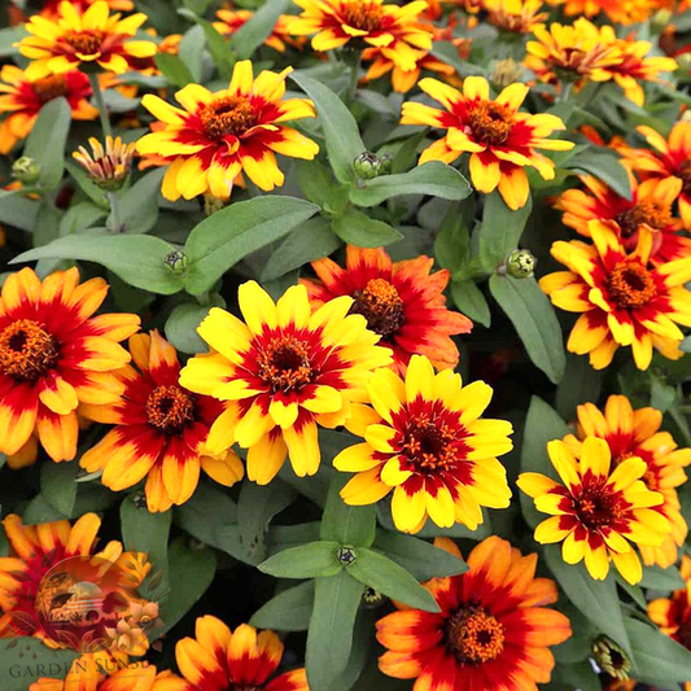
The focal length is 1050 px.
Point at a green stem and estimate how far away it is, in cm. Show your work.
Pixel: (100, 105)
Edge pixels: (92, 74), (108, 136)
Size in pixels = √((108 − 92)² + (136 − 74)²) = 64 px
Real size ≈ 2.0 cm
Depth = focal length × real size ÷ size in pixels = 1050 × 2.0 ÷ 64 = 32.8 cm
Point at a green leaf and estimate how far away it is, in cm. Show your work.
Pixel: (117, 258)
Edge pixels: (12, 259), (182, 279)
Size in pixels = √((182 − 12)² + (279 − 259)²) = 171 px
Real size ≈ 4.3 cm
Depth = focal length × real size ÷ size in pixels = 1050 × 4.3 ÷ 171 = 26.4 cm
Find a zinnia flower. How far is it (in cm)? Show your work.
Pixel: (281, 375)
Edge pixels: (214, 453), (349, 300)
Size in pixels = √((349 − 214)² + (453 − 300)²) = 204 px
Real size ≈ 4.8 cm
Depth = focal length × real size ÷ size in pixels = 1050 × 4.8 ÷ 204 = 24.7 cm
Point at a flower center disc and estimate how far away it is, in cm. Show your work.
Pixel: (380, 306)
Edge pixels: (367, 281), (394, 332)
Size in pixels = √((394 − 367)² + (332 − 281)²) = 58 px
Real size ≈ 1.5 cm
Depth = focal length × real size ÷ size in pixels = 1050 × 1.5 ÷ 58 = 27.2 cm
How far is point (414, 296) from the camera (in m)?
0.278
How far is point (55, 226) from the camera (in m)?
0.315
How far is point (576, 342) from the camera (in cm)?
29.0
